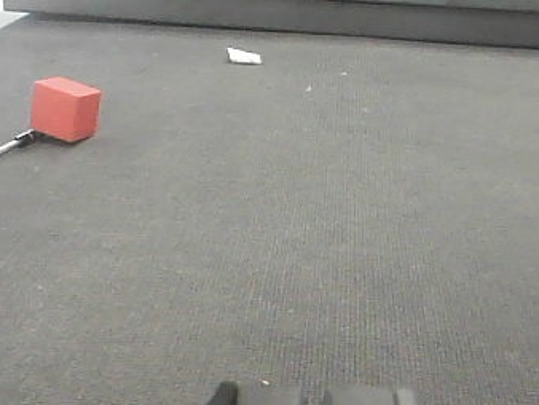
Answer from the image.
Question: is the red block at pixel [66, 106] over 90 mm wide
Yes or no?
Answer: no

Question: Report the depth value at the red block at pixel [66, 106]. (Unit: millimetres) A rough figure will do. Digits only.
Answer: 561

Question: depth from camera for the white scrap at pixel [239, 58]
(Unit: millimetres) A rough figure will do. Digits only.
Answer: 825

